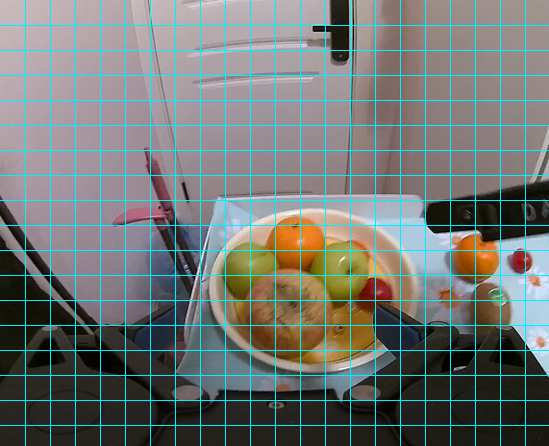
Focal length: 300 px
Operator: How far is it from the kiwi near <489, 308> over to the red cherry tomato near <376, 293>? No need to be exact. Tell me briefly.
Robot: Looks like 122 millimeters.
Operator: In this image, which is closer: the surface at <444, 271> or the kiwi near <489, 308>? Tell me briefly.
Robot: The kiwi near <489, 308>, I think.
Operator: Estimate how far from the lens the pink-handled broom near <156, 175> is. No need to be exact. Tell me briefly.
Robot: Around 459 millimeters.
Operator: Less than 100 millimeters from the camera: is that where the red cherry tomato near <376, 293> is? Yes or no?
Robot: No.
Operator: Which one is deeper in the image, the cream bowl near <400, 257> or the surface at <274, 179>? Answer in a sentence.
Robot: I'd go with the surface at <274, 179>.
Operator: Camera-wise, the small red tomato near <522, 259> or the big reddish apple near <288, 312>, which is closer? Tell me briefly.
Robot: The big reddish apple.
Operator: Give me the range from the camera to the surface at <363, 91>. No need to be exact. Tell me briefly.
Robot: Somewhere near 1096 millimeters.
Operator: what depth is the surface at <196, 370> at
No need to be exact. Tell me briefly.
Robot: Approximately 230 millimeters.
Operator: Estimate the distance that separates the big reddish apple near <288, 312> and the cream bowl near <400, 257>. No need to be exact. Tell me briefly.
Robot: Approximately 149 millimeters.
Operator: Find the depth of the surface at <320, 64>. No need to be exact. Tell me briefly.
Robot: Roughly 1038 millimeters from the viewpoint.
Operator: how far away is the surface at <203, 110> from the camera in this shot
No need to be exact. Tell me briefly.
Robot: About 1164 millimeters from the camera.
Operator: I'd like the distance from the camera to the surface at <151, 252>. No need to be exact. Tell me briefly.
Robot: Looks like 1052 millimeters.
